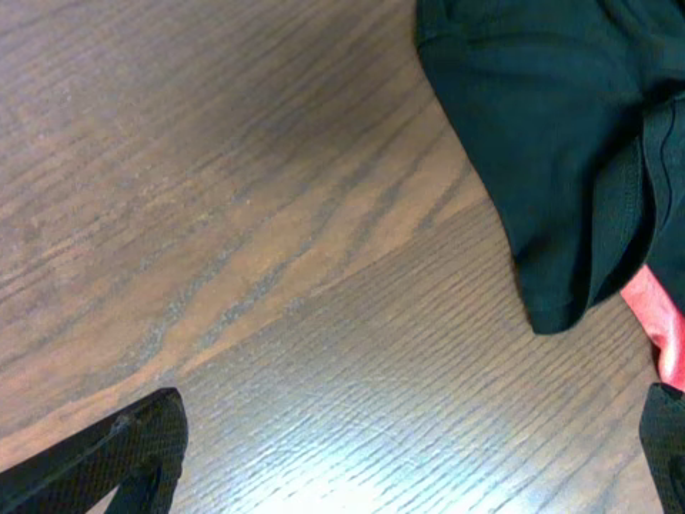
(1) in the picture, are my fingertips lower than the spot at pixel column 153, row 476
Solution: No.
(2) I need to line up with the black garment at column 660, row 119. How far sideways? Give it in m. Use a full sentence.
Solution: The left/right gap between the gripper fingers and the black garment at column 660, row 119 measures 0.127 meters right.
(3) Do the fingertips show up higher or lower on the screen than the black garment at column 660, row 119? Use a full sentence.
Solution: The fingertips are lower in the photo.
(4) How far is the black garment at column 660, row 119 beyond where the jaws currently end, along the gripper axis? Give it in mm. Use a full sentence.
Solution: The axial distance from the jaws to the black garment at column 660, row 119 is 172 millimeters.
